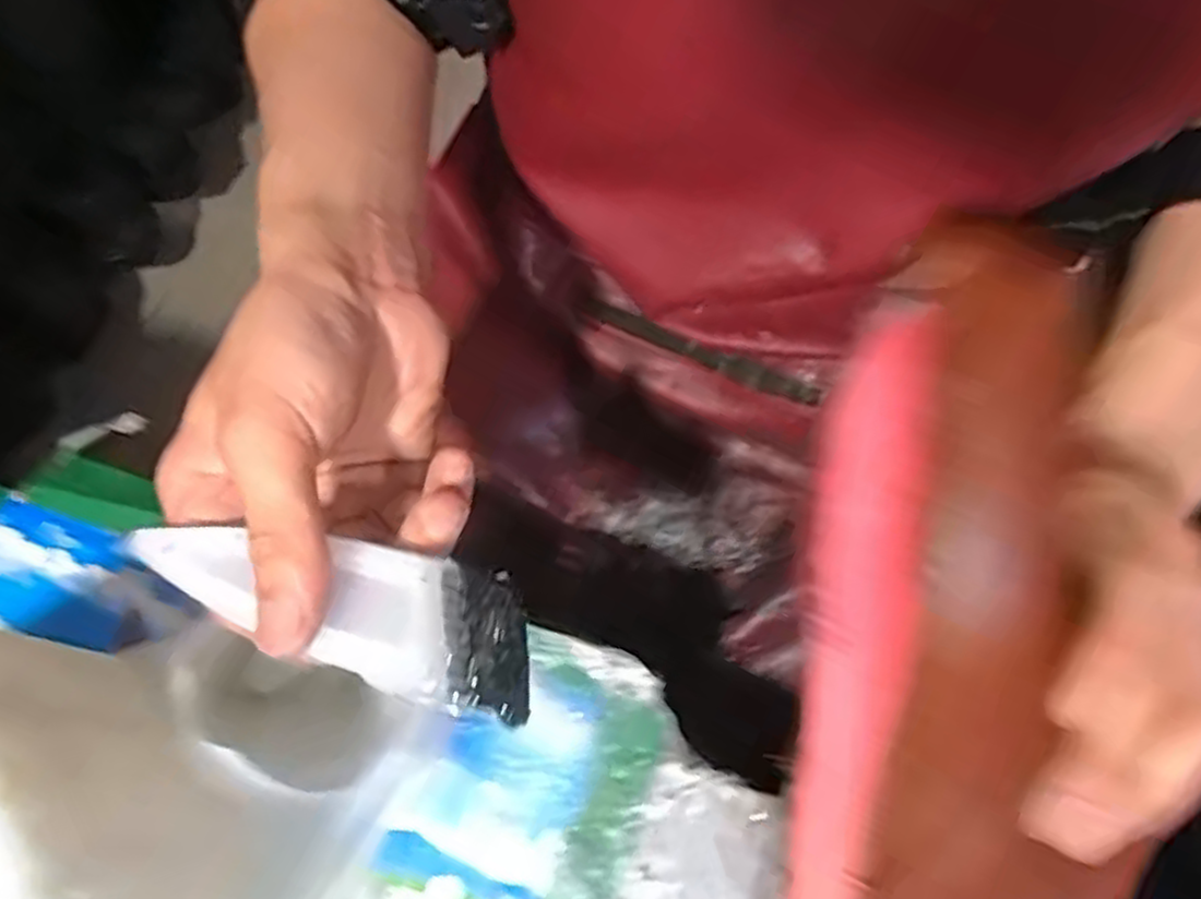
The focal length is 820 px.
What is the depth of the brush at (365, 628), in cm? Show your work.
Opposite edges: (125, 539), (528, 662)
True span across the view ≈ 12.9 cm
Apparent span = √((528 - 125)² + (662 - 539)²) = 421 px
Depth = focal length × true span / apparent span = 820 × 12.9 / 421 = 25.1 cm
